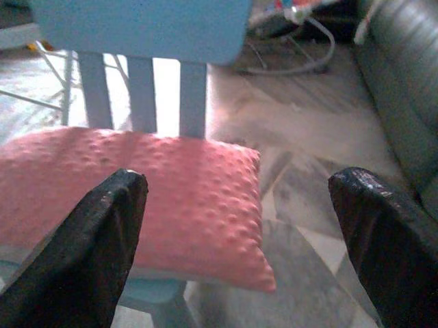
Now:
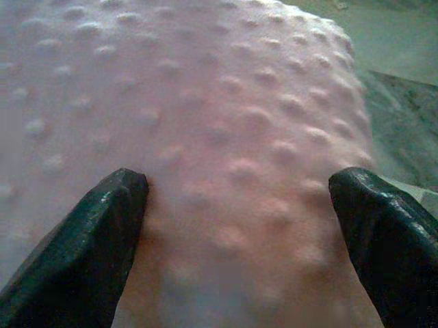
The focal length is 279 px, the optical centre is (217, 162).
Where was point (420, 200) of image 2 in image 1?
[343, 252]
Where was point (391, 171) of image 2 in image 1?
[324, 231]
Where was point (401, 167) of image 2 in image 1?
[331, 228]
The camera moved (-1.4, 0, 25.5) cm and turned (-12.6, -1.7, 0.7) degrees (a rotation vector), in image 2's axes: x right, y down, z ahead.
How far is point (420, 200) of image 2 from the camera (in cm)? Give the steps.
Same point in image 1: (343, 252)
Lens distortion: small
With the camera's turn undone = (343, 252) rotated by (12.6, 1.7, -0.7) degrees = (348, 187)
Disparity in x = 348 - 420 = -72 px
Pixels from centre = 348 - 217 = 131 px
Depth = (focal length * move right - pixels from centre * move ahead) / disparity = (279 * (-1.4) - 131 * 25.5) / (-72) = (-390.6 - 3340.5) / (-72) = -3731.1 / (-72) = 51.8 cm
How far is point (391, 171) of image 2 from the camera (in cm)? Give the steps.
Same point in image 1: (324, 231)
Lens distortion: small
With the camera's turn undone = (324, 231) rotated by (12.6, 1.7, -0.7) degrees = (331, 167)
Disparity in x = 331 - 391 = -60 px
Pixels from centre = 331 - 217 = 114 px
Depth = (focal length * move right - pixels from centre * move ahead) / disparity = (279 * (-1.4) - 114 * 25.5) / (-60) = (-390.6 - 2907) / (-60) = -3297.6 / (-60) = 55.0 cm
